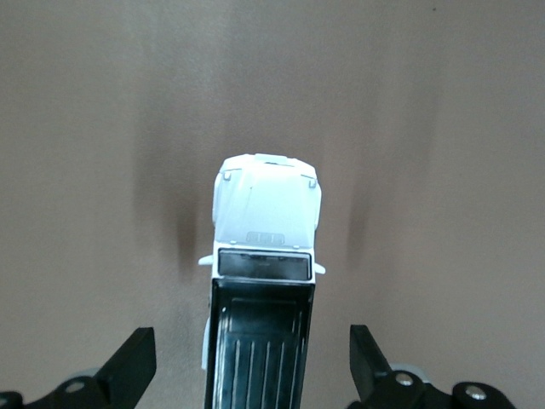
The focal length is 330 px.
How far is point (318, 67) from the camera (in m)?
0.172
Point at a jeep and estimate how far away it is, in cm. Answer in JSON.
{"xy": [262, 298], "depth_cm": 12.7}
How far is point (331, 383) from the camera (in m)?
0.204
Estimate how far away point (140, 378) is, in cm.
13.5
